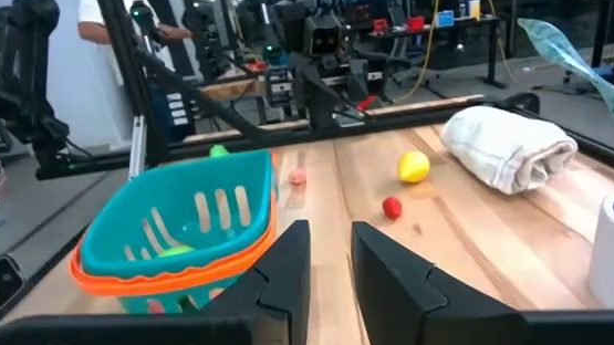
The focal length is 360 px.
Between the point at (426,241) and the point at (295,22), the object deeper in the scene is the point at (295,22).
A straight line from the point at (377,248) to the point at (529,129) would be 43.8 cm long.
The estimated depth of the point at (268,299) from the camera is 6.1 cm.
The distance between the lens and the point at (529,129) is 43.6 cm.
